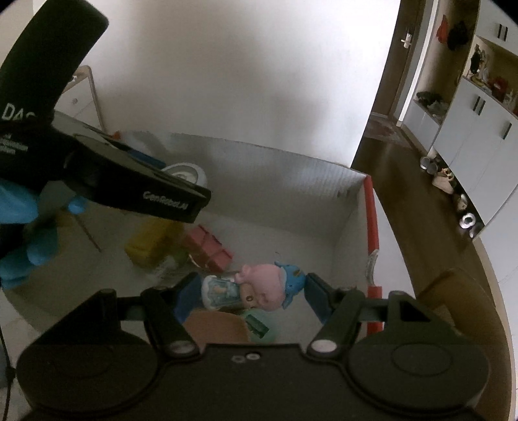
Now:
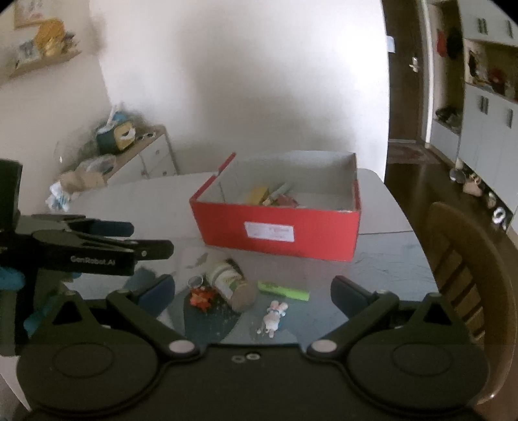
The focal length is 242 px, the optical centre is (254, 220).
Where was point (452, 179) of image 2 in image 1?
[423, 168]
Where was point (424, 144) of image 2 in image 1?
[396, 121]
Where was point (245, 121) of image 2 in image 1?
[191, 66]
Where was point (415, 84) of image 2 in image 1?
[402, 60]
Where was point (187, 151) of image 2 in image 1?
[116, 99]
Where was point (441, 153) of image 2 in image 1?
[412, 136]
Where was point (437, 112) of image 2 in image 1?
[419, 94]
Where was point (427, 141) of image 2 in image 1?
[400, 119]
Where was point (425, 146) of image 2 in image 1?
[397, 124]
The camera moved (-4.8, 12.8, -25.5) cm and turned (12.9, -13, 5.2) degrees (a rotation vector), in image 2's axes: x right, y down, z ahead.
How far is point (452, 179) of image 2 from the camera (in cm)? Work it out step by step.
Match in image 1: (423, 168)
Lens distortion: too large to triangulate
Depth ≈ 169.8 cm
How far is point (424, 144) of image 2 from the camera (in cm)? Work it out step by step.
Match in image 1: (396, 121)
Lens distortion: too large to triangulate
Depth ≈ 227.8 cm
